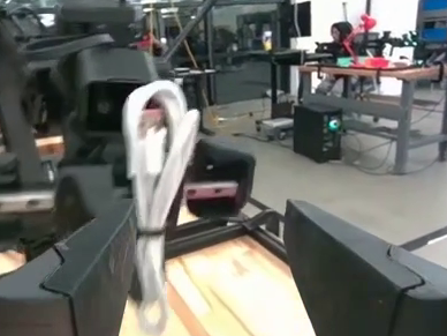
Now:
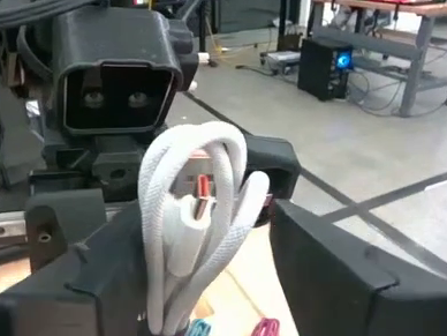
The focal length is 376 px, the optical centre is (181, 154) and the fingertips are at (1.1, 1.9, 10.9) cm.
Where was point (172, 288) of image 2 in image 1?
[150, 188]
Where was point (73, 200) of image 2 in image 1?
[89, 173]
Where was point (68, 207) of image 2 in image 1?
[86, 178]
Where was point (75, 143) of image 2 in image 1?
[90, 143]
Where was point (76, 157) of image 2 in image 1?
[91, 150]
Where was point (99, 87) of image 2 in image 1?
[107, 98]
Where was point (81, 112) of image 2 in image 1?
[95, 117]
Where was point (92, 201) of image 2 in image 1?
[103, 175]
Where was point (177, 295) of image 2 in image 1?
[154, 192]
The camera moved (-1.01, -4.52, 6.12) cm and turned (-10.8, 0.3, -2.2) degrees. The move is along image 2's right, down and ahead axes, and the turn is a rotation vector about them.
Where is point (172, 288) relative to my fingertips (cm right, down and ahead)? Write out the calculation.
In image 1: (150, 188)
Lens distortion: small
Corrected for the turn = (150, 188) rotated by (10.8, -0.3, 2.2) degrees = (148, 116)
Shift in y = 116 − 288 = -172 px
Pixels from centre = 116 − 154 = -38 px
Depth = (focal length × move down − pixels from centre × move ahead) / shift = (376 × (-4.52) − (-38) × 6.12) / (-172) = (-1699.52 − (-232.56)) / (-172) = -1466.96 / (-172) = 8.5 cm
Right of the camera = (x − centre x) × depth / focal length = (172 − 181) × 8.5 / 376 = -0.2 cm
Down from the camera = (y − centre y) × depth / focal length = (288 − 154) × 8.5 / 376 = 3.0 cm
From the fingertips = (right, down, depth) − fingertips = (-0.2, 3.0, 8.5) − (1.1, 1.9, 10.9) = (-1.3, 1.1, -2.4) cm
Would closing now pinch that exact spot? maybe
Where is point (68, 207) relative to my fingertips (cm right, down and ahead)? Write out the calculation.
In image 1: (86, 178)
Lens distortion: small
Corrected for the turn = (86, 178) rotated by (10.8, -0.3, 2.2) degrees = (84, 103)
Shift in y = 103 − 207 = -104 px
Pixels from centre = 103 − 154 = -51 px
Depth = (focal length × move down − pixels from centre × move ahead) / shift = (376 × (-4.52) − (-51) × 6.12) / (-104) = (-1699.52 − (-312.12)) / (-104) = -1387.4 / (-104) = 13.3 cm
Right of the camera = (x − centre x) × depth / focal length = (68 − 181) × 13.3 / 376 = -4.0 cm
Down from the camera = (y − centre y) × depth / focal length = (207 − 154) × 13.3 / 376 = 1.9 cm
From the fingertips = (right, down, depth) − fingertips = (-4.0, 1.9, 13.3) − (1.1, 1.9, 10.9) = (-5.1, 0.0, 2.4) cm
Would closing now pinch that exact spot? no
